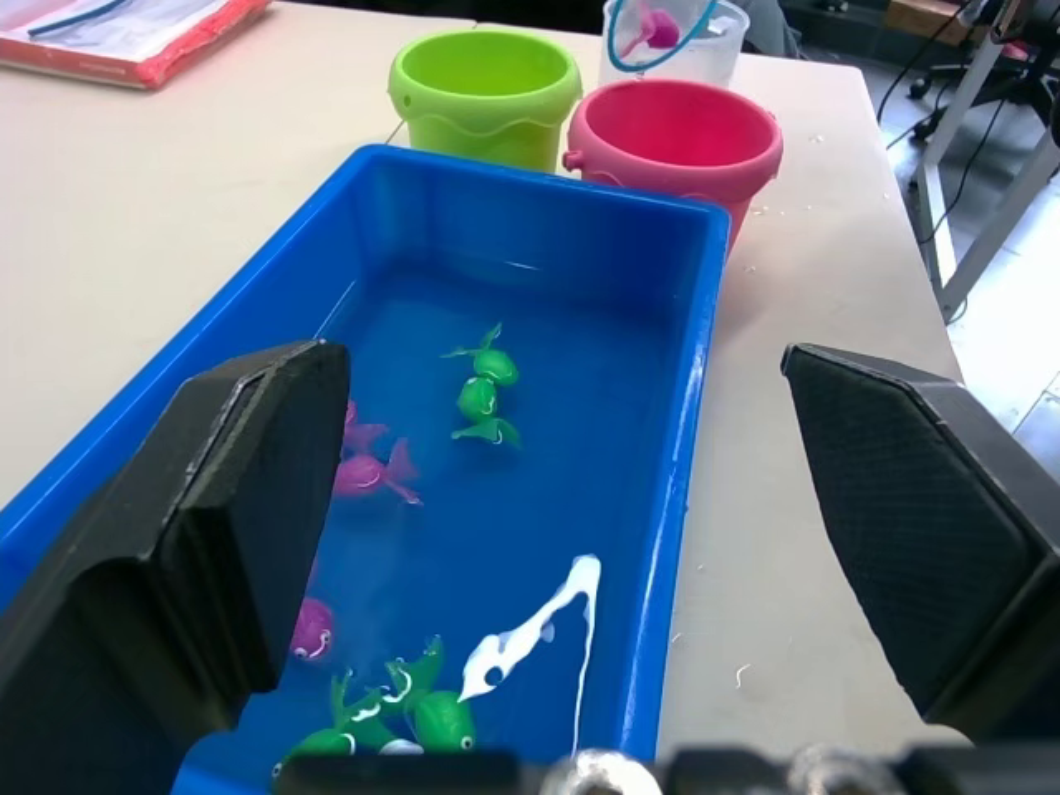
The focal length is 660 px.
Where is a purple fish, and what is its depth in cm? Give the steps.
Pixel: (310, 641)
Edges: (306, 659), (322, 603)
Size in the image = √((322 − 306)² + (659 − 603)²) = 58 px
Physical size ≈ 2.0 cm
Distance = focal length × physical size ÷ size in the image = 660 × 2.0 ÷ 58 = 22.8 cm
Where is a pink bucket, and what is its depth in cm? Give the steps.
Pixel: (686, 139)
Edges: (582, 103), (766, 182)
Size in the image = √((766 − 582)² + (182 − 103)²) = 200 px
Physical size ≈ 10.7 cm
Distance = focal length × physical size ÷ size in the image = 660 × 10.7 ÷ 200 = 35.3 cm
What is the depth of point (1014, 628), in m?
0.060
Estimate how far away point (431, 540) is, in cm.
25.5
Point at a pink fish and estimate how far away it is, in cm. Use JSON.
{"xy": [358, 476], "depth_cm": 27.2}
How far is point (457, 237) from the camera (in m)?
0.351
